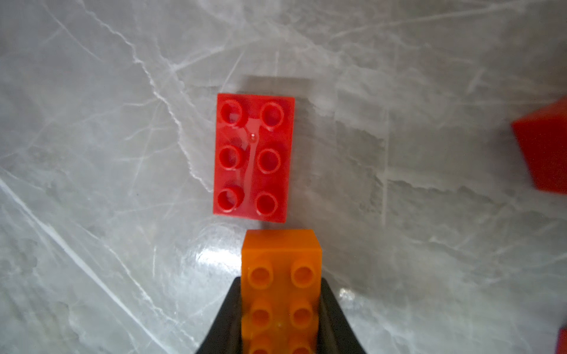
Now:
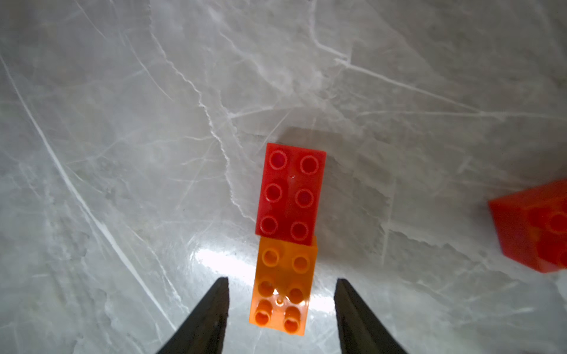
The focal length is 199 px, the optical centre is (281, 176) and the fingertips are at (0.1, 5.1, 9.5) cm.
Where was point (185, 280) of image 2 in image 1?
[152, 278]
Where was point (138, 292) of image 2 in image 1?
[103, 299]
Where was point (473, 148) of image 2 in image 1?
[485, 55]
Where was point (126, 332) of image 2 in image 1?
[98, 346]
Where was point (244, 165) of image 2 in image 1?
[200, 127]
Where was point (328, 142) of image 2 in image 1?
[298, 80]
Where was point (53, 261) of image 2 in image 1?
[4, 277]
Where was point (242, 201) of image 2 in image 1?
[203, 172]
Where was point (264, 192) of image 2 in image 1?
[218, 158]
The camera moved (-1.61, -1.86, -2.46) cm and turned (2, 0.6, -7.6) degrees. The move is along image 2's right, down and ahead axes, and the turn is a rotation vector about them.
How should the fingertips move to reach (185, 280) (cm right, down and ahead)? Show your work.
Same point in image 1: (152, 278)
Lens distortion: small
Corrected for the turn = (152, 278) rotated by (-2, -0.6, 7.6) degrees = (134, 269)
Disparity in x = 134 - 185 = -51 px
Pixels from centre = 134 - 281 = -147 px
Depth = (focal length * move right - pixels from centre * move ahead) / disparity = (199 * (-1.61) - (-147) * (-2.46)) / (-51) = (-320.39 - 361.62) / (-51) = -682.01 / (-51) = 13.4 cm
Right of the camera: about -6.5 cm
Down from the camera: about 6.6 cm
Offset = (right, down, depth) - fingertips = (-6.5, 6.6, 13.4) - (0.1, 5.1, 9.5) = (-6.6, 1.5, 3.9) cm
Is that point where the fingertips would close? no
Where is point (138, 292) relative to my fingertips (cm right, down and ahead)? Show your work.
Same point in image 1: (103, 299)
Lens distortion: small
Corrected for the turn = (103, 299) rotated by (-2, -0.6, 7.6) degrees = (80, 284)
Disparity in x = 80 - 138 = -58 px
Pixels from centre = 80 - 281 = -201 px
Depth = (focal length * move right - pixels from centre * move ahead) / disparity = (199 * (-1.61) - (-201) * (-2.46)) / (-58) = (-320.39 - 494.46) / (-58) = -814.85 / (-58) = 14.0 cm
Right of the camera: about -10.1 cm
Down from the camera: about 7.7 cm
Offset = (right, down, depth) - fingertips = (-10.1, 7.7, 14.0) - (0.1, 5.1, 9.5) = (-10.2, 2.6, 4.5) cm
Is that point where the fingertips would close? no
